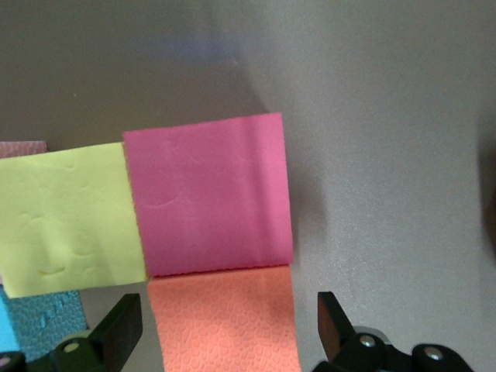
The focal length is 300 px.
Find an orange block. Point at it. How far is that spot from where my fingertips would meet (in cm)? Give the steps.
Where the fingertips would meet: at (229, 296), depth ~ 16.4 cm
Orange block: at (225, 318), depth ~ 12.2 cm
Forward = object depth - fingertip depth = 12.2 - 16.4 = -4.2 cm
Right of the fingertips ~ 0.1 cm
Down from the fingertips ~ -0.6 cm
Straight-line distance = sqrt(forward**2 + right**2 + down**2) = sqrt((-4.2)**2 + 0.1**2 + (-0.6)**2) = 4.2 cm
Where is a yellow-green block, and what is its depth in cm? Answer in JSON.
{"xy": [68, 221], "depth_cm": 12.0}
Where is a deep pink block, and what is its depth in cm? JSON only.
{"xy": [208, 194], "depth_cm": 11.4}
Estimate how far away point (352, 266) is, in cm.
18.2
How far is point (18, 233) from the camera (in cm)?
12.0
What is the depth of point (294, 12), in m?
0.16
